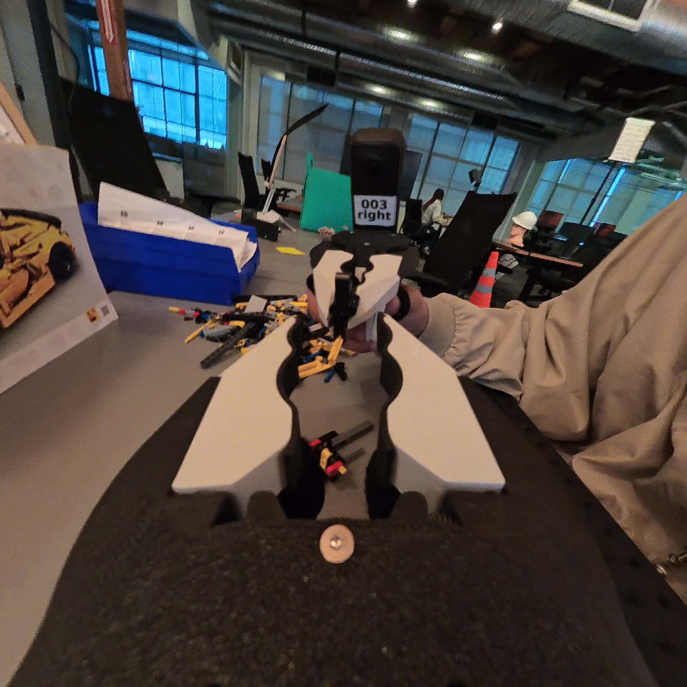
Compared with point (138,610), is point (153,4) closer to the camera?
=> no
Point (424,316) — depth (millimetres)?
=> 313
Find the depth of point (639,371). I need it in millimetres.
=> 296
